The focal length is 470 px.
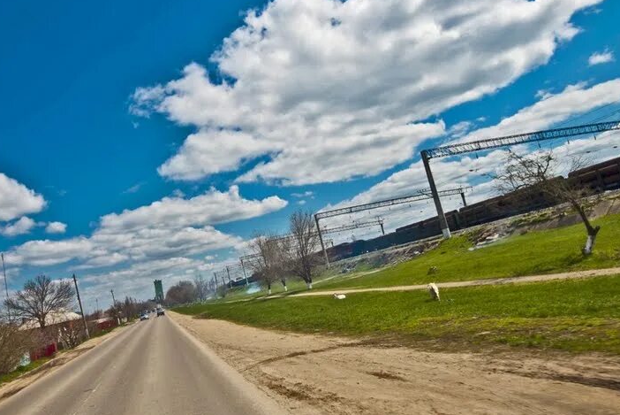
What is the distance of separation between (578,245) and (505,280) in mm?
6393

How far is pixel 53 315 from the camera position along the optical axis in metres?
72.4

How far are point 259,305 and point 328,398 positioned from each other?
42.0m

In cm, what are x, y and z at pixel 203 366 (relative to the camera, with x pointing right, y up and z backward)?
(-385, -570, -1670)

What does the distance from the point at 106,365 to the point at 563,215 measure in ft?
116

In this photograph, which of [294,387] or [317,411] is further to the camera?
[294,387]

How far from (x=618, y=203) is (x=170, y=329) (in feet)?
127

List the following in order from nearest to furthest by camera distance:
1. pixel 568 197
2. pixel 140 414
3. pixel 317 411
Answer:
pixel 317 411 → pixel 140 414 → pixel 568 197

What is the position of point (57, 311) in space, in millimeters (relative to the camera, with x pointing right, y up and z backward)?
(-38422, -15934, -68178)

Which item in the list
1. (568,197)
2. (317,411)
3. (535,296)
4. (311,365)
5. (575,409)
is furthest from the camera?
(568,197)

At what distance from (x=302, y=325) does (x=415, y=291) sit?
6997mm

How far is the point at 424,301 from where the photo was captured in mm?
22824

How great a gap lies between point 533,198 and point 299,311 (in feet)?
80.2

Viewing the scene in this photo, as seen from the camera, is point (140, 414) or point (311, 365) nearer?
point (140, 414)

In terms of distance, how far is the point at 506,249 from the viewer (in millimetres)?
35649

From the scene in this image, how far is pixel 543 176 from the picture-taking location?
25571mm

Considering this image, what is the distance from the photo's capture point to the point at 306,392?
10325mm

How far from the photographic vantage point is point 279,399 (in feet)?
32.8

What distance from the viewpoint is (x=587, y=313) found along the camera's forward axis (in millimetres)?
12614

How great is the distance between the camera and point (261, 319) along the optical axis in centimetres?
3471

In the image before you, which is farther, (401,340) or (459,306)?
(459,306)

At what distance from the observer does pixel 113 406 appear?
11619 millimetres

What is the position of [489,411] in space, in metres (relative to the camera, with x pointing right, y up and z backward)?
(2.53, -2.91, -7.18)
